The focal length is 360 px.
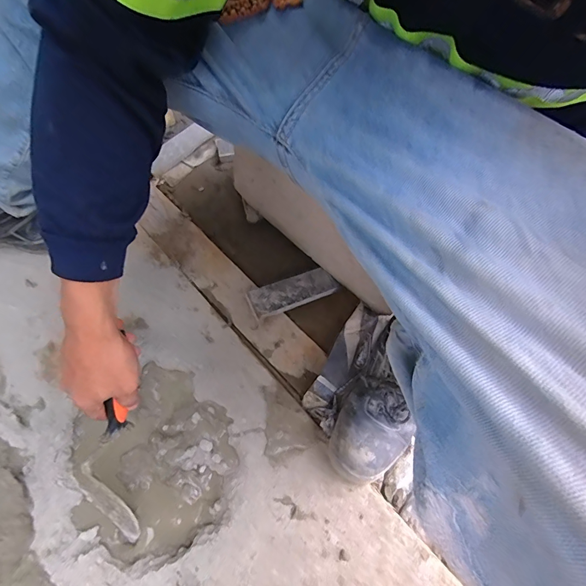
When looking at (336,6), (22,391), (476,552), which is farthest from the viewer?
(22,391)

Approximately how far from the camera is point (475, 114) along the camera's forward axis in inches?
9.24

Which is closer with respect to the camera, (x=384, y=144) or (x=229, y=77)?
(x=384, y=144)

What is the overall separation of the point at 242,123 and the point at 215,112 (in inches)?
1.24

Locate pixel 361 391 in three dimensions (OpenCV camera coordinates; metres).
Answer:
(0.101, 0.147, 0.530)

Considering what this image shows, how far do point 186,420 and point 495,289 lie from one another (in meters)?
0.475

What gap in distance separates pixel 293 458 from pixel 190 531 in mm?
165

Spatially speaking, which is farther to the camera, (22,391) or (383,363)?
(22,391)

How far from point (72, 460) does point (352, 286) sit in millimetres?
503

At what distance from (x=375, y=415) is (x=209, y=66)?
0.466 m

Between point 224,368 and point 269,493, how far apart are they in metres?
0.195

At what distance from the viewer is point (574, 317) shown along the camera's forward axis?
0.157 metres

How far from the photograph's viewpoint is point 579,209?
0.642 ft

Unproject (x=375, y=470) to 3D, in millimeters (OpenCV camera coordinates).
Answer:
(114, 246, 492)

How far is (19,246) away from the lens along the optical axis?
2.124 feet

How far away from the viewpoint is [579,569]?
0.122 metres

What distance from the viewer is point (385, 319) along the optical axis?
600mm

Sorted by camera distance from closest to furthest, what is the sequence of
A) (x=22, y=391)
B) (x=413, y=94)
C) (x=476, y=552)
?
(x=476, y=552) → (x=413, y=94) → (x=22, y=391)

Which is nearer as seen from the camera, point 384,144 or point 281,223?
point 384,144

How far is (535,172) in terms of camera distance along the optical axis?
8.36 inches

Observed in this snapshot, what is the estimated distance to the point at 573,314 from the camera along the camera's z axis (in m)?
0.158

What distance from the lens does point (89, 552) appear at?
442 millimetres

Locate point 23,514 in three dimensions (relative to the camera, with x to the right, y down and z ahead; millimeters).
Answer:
(-348, 286, 460)
